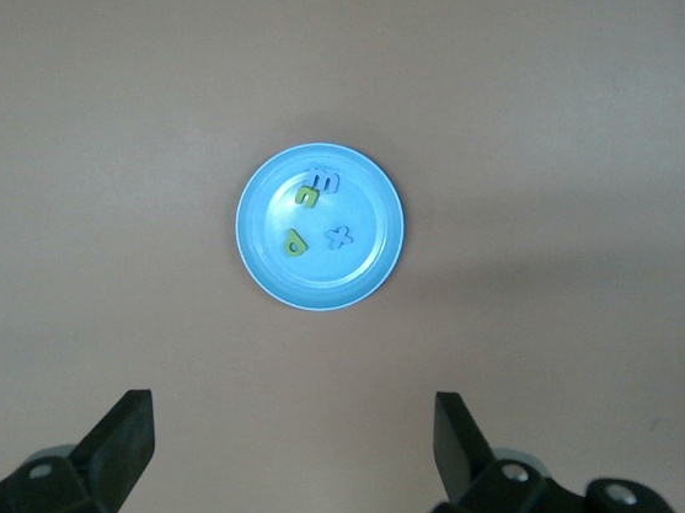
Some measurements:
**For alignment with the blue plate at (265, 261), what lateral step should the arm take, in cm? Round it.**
Left 6 centimeters

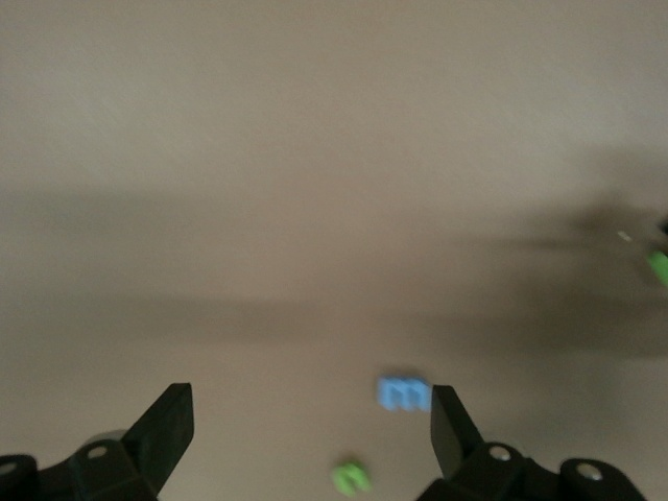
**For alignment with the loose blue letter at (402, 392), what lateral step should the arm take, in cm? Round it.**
Right 6 centimeters

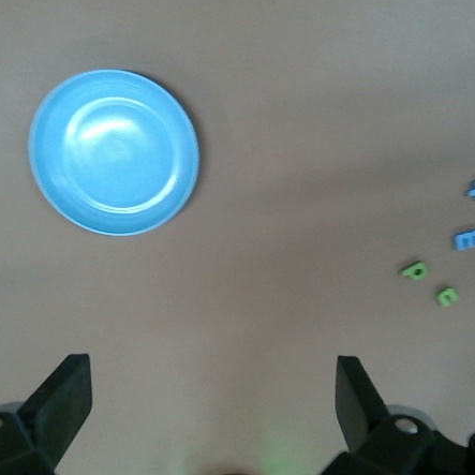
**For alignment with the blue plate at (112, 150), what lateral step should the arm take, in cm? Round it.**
Left 15 centimeters

